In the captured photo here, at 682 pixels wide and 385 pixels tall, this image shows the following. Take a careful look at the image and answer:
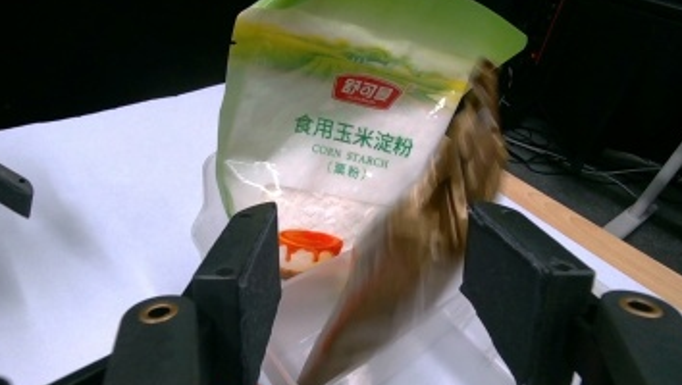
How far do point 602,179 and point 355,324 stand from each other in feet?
6.105

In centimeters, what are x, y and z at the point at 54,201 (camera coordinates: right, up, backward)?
(-22.6, -0.7, -32.7)

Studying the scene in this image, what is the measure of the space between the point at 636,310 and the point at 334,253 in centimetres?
18.7

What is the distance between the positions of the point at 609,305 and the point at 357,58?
0.571 ft

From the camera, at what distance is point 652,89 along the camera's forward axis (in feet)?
5.503

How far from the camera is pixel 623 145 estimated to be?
1828 millimetres

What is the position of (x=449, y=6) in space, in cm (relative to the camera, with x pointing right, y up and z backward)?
(5.4, 9.3, -21.1)

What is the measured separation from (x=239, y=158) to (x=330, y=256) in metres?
0.075

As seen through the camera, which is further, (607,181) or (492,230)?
(607,181)

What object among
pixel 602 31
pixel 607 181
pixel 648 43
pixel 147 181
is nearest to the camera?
pixel 147 181

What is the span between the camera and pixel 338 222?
0.246 m

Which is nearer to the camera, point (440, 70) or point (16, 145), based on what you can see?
point (440, 70)

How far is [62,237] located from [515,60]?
1.808 metres

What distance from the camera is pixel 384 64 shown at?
8.61 inches

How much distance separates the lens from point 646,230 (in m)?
1.484

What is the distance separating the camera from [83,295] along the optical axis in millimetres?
266

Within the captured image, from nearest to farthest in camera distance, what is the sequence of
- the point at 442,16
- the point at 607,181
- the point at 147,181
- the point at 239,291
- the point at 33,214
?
the point at 239,291
the point at 442,16
the point at 33,214
the point at 147,181
the point at 607,181

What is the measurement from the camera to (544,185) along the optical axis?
5.344 ft

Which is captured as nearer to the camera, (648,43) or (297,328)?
(297,328)

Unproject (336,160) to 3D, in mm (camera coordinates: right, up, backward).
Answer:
(-3, 18, -242)

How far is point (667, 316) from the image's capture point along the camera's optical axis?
0.199 ft

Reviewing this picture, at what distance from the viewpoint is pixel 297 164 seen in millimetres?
237

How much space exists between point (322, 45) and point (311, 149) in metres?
0.058
